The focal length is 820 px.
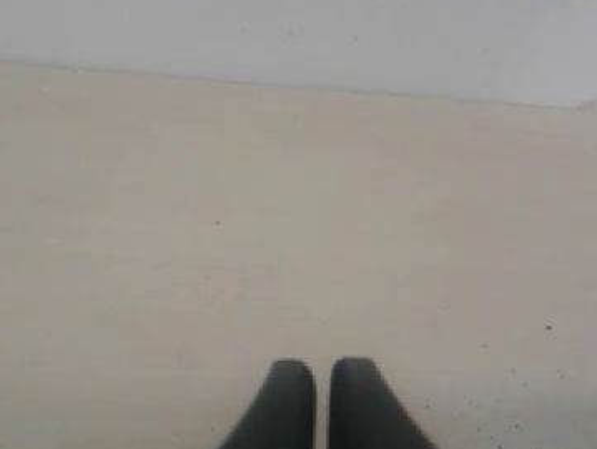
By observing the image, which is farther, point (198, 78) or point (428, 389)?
point (198, 78)

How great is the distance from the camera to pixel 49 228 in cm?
47.6

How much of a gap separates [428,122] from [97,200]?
0.285 meters

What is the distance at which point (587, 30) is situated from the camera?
2.217 ft

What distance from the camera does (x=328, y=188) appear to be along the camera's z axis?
0.551 meters

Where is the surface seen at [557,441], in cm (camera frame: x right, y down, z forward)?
(12.1, 10.1, 37.6)

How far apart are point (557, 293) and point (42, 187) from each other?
0.319 metres

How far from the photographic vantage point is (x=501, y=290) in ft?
1.555

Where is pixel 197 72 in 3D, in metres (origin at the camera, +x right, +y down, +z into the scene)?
(-0.083, -0.125, 0.678)

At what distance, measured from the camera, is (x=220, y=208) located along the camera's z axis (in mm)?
515

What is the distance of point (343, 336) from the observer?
1.388 feet

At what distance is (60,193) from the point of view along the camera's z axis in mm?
510

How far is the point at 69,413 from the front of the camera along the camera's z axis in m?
0.361

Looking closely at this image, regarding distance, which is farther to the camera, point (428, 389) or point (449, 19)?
point (449, 19)

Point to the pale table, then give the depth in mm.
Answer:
[49,290], 430 mm

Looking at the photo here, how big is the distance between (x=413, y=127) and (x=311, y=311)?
0.855ft

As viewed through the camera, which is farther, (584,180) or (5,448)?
(584,180)

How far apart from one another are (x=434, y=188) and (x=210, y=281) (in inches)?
7.62
